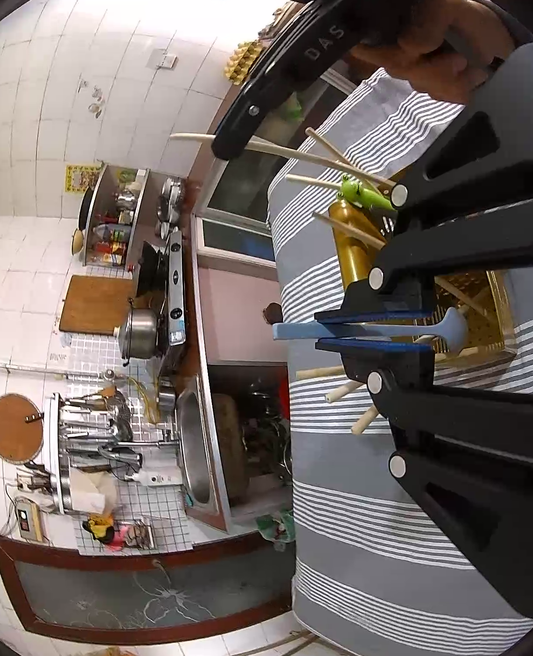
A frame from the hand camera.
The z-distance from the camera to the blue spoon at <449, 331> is 13.2cm.
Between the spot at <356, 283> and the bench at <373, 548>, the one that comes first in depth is the spot at <356, 283>.
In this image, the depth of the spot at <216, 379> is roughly 109.4cm.
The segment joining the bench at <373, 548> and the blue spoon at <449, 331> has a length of 32.7cm.
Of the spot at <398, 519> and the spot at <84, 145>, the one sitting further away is the spot at <84, 145>.
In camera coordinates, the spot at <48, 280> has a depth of 130.5cm.
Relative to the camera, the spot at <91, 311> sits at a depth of 135.8cm.
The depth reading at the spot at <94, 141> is 118.9cm.
